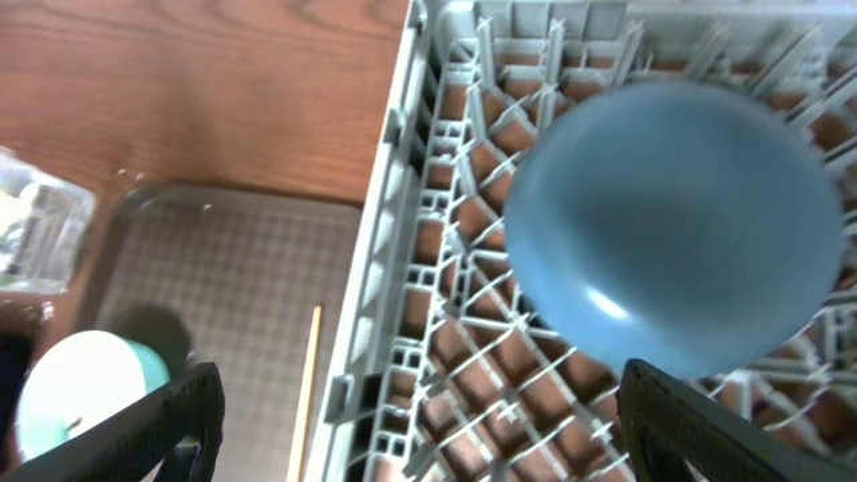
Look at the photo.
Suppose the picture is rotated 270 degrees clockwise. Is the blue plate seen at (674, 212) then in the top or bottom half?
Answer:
top
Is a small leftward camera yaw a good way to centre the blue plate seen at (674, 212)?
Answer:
no
